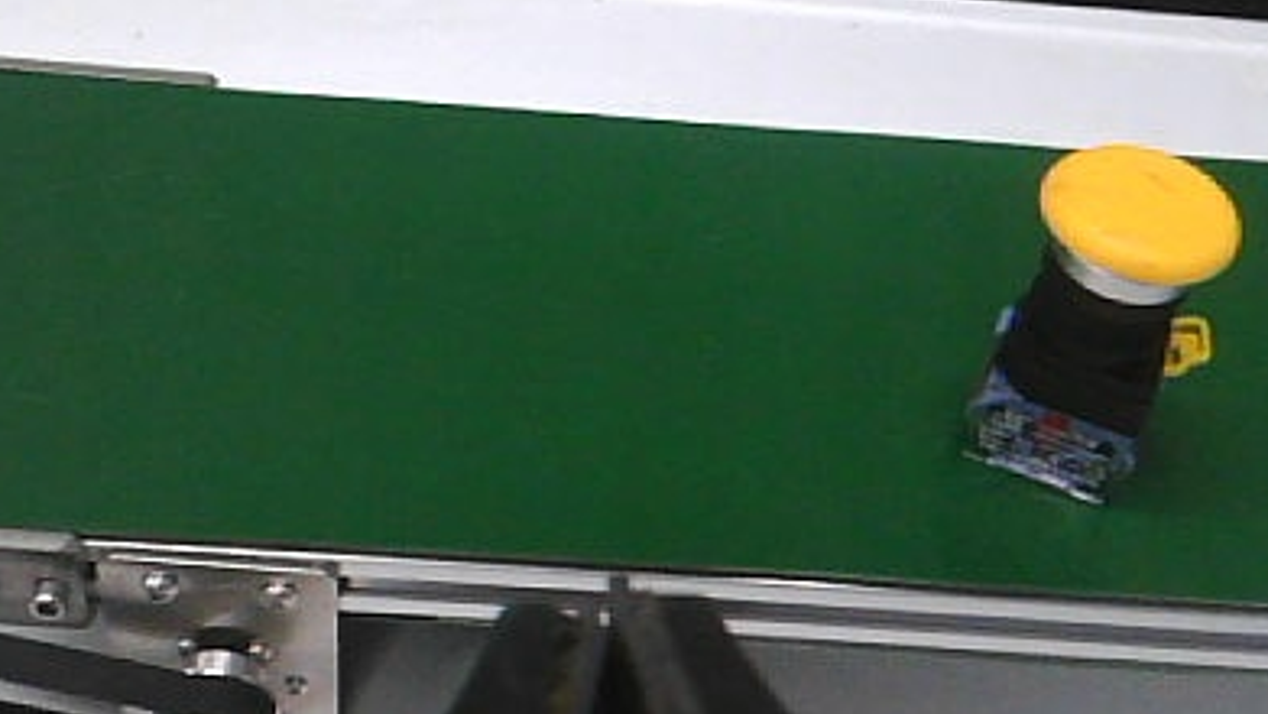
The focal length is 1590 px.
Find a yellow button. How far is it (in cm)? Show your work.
Position in the image: (1136, 212)
Opposite edges: (1052, 169), (1229, 258)
Apparent span = √((1229 − 1052)² + (258 − 169)²) = 198 px
Real span ≈ 3.8 cm
Distance = focal length × real span / apparent span = 1590 × 3.8 / 198 = 30.5 cm
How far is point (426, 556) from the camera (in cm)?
32.9
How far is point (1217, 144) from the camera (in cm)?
56.0
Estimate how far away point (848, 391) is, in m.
0.369
